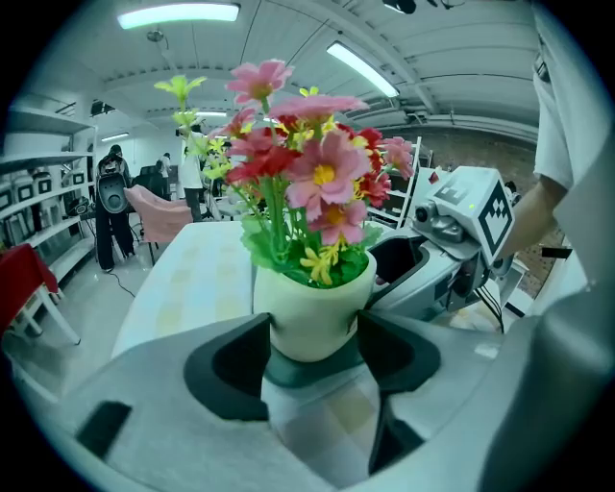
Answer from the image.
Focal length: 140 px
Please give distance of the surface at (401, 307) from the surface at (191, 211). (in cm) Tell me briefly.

About 193.2 cm apart.

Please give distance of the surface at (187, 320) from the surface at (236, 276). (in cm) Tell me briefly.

About 9.5 cm apart.

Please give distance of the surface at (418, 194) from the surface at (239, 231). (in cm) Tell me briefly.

About 259.2 cm apart.

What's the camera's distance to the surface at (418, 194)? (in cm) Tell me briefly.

It's 196.1 cm away.

